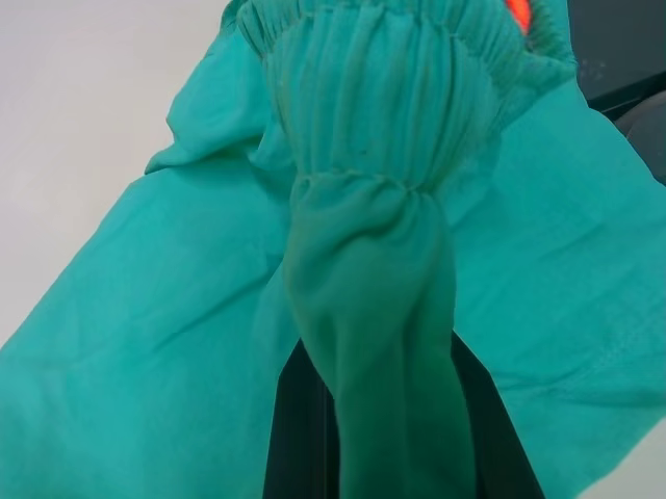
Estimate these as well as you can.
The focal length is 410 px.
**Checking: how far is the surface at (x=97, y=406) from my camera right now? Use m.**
0.130 metres

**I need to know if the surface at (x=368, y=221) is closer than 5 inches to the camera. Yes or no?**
Yes

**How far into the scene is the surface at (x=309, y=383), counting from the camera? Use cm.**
6.4 centimetres

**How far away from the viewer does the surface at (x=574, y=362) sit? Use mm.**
120 millimetres

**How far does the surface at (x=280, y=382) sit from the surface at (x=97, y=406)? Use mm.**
96 millimetres

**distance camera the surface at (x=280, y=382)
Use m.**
0.067 metres

